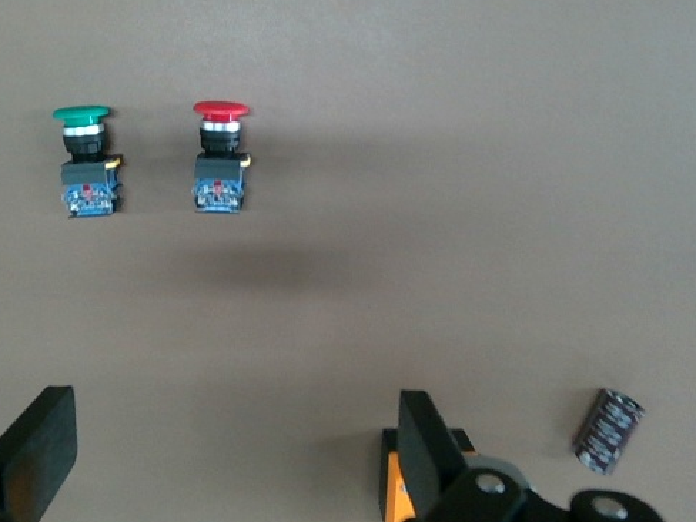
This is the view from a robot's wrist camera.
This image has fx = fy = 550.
Q: How should I move — left/right, up/down — so the gripper aims at the black cylinder? Round it.
A: 28 centimetres to the right, 16 centimetres down
Q: What's the approach-axis offset to the black cylinder from the fingertips? Round it.
A: 26 centimetres
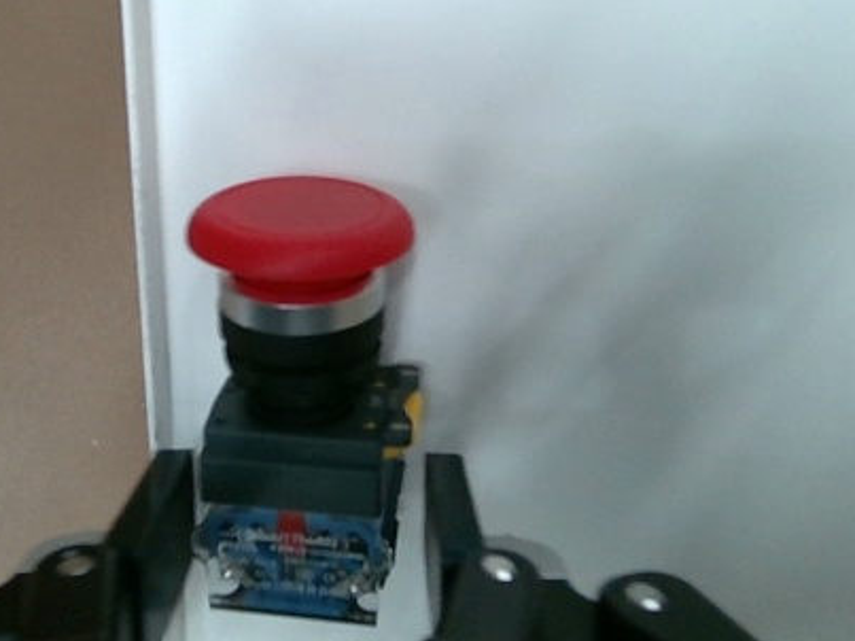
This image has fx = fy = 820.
Q: How should I move — left/right, up/down — so the gripper aims at the red button located at (302, 245)? Round it.
A: 0 centimetres to the left, 6 centimetres up
